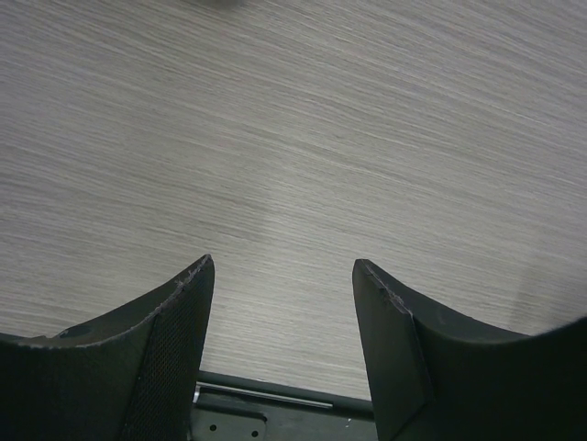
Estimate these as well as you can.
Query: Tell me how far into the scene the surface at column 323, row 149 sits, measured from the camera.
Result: 13.5 inches
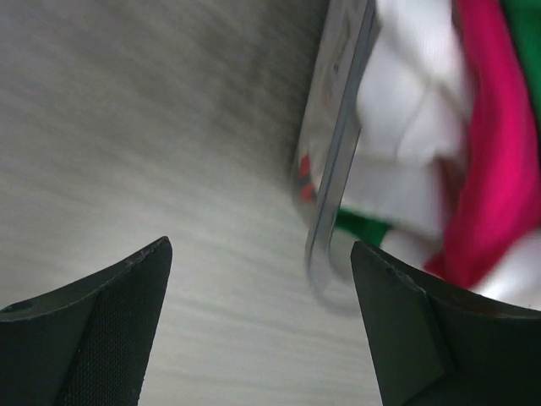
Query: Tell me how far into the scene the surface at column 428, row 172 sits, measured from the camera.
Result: 4.9 inches
